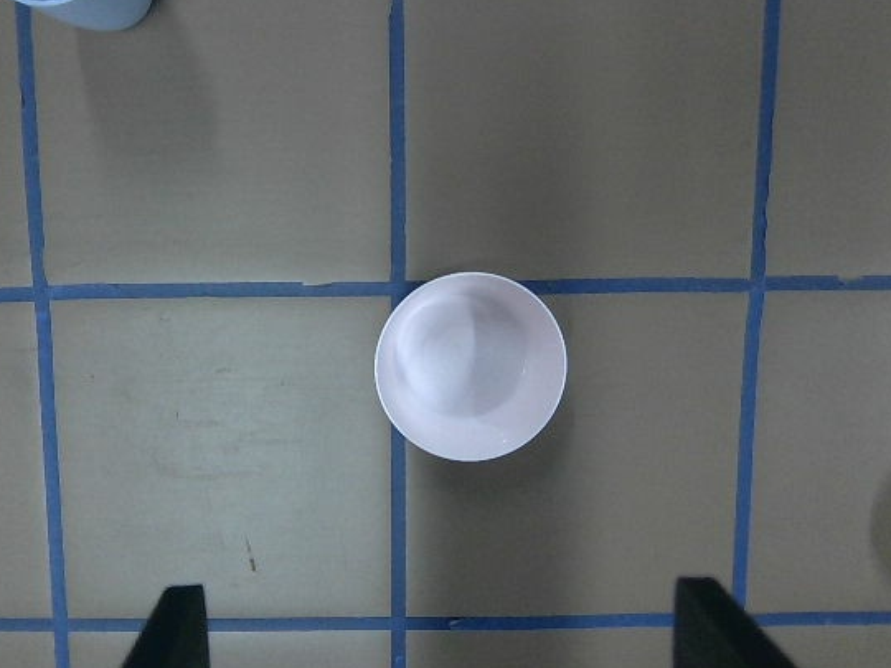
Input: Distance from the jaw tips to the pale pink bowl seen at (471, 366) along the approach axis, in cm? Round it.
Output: Still 36 centimeters.
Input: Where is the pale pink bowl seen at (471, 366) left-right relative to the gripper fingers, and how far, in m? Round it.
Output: Just about 0.05 meters right.
